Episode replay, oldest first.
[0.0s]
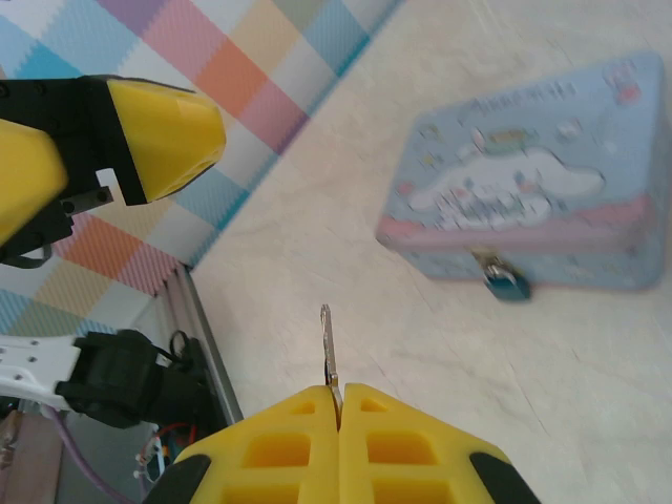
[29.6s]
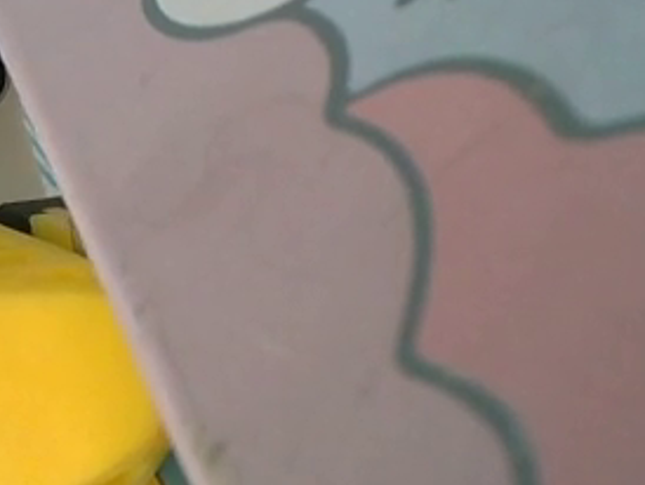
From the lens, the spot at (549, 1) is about 0.054 m away.
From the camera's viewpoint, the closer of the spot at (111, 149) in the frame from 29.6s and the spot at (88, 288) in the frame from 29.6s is the spot at (111, 149) in the frame from 29.6s.
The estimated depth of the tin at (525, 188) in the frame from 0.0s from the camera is 0.254 m.
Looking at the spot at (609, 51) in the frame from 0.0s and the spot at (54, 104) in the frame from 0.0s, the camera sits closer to the spot at (54, 104) in the frame from 0.0s.
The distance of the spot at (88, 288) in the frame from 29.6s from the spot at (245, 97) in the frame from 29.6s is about 0.040 m.
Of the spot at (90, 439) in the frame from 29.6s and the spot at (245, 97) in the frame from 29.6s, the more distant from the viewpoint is the spot at (90, 439) in the frame from 29.6s.
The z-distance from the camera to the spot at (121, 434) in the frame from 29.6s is 0.089 m.
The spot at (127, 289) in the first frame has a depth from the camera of 0.734 m.
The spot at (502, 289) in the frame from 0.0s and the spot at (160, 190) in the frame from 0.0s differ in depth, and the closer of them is the spot at (160, 190) in the frame from 0.0s.
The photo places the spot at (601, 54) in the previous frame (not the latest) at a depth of 0.356 m.
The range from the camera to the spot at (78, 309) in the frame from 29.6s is 0.091 m.
